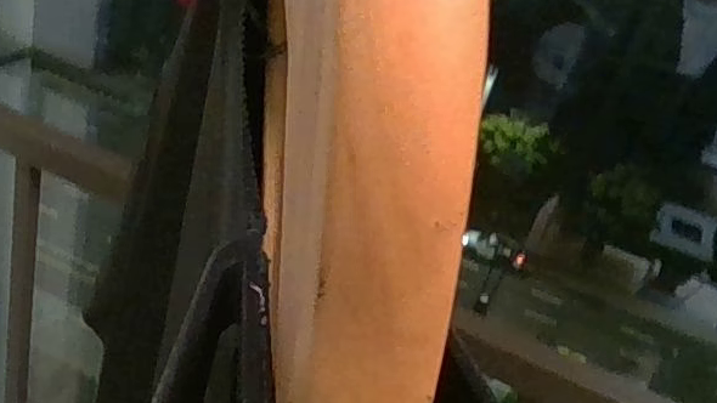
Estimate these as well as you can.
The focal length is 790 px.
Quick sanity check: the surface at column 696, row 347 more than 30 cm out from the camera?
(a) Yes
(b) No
a
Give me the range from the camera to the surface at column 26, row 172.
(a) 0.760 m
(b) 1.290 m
a
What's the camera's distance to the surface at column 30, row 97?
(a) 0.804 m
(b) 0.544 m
a
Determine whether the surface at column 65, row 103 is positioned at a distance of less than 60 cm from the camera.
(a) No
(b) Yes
a
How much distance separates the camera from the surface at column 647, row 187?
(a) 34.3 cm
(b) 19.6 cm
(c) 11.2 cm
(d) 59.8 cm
d
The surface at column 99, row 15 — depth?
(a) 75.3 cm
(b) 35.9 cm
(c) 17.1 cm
a
